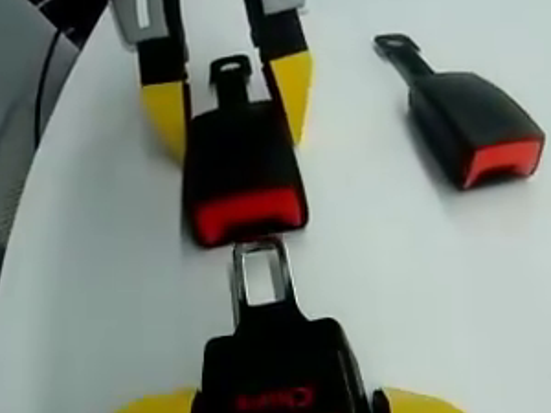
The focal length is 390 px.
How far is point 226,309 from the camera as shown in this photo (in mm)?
148

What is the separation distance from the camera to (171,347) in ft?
0.455

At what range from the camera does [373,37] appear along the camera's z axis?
0.919 ft

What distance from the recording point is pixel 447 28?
286 mm

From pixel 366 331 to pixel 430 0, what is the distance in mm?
342

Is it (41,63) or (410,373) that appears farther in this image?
(41,63)

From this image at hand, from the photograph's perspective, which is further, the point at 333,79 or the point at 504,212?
the point at 333,79

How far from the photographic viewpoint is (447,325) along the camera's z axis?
131 mm

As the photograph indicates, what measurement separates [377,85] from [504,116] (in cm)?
9.1

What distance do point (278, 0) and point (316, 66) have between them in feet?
0.292

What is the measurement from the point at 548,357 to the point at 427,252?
0.068 m

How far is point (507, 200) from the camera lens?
16.4cm

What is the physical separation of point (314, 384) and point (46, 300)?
5.21 inches

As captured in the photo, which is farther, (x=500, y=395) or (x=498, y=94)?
(x=498, y=94)

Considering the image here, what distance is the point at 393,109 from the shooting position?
8.51 inches

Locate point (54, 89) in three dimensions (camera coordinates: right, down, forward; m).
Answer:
(-0.213, -0.117, 0.322)

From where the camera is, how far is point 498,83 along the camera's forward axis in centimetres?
22.8

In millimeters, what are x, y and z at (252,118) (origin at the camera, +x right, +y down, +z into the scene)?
(-11, -42, 181)

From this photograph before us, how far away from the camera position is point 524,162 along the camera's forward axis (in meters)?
0.161

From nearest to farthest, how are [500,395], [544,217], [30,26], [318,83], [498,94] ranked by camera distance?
[500,395] → [544,217] → [498,94] → [318,83] → [30,26]

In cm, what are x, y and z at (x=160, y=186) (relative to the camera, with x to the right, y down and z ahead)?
(-6.0, -1.1, 19.7)

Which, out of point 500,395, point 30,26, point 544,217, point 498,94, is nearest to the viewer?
point 500,395
